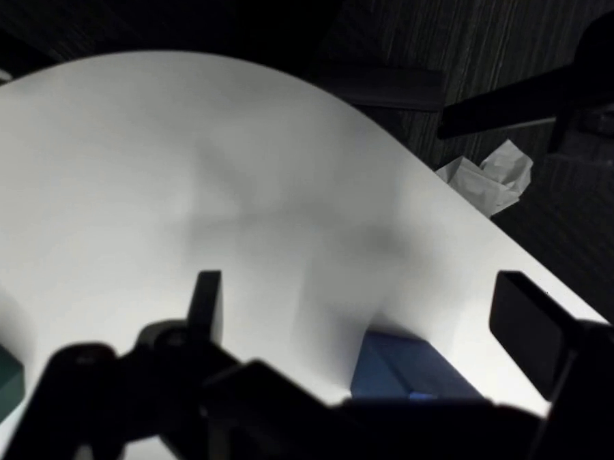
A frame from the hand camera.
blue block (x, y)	(404, 369)
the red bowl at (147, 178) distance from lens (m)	can't see any red bowl
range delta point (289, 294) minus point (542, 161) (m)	-0.872
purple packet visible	no
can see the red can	no
